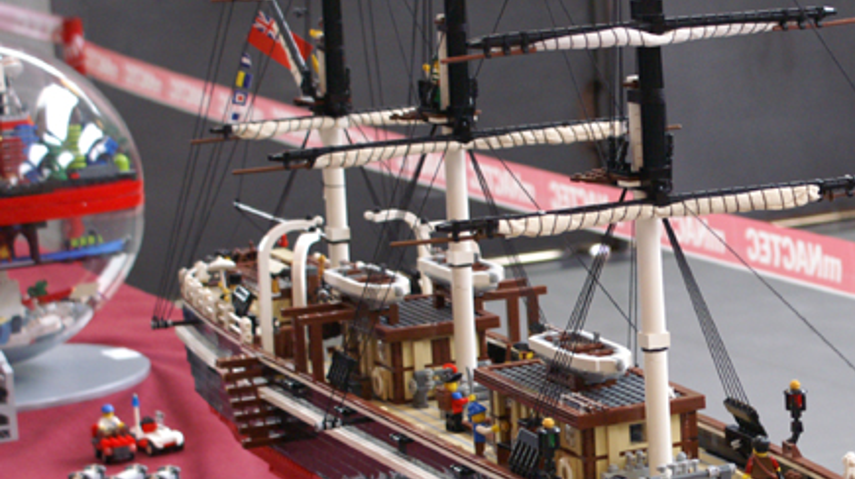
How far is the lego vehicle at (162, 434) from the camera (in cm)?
273.1
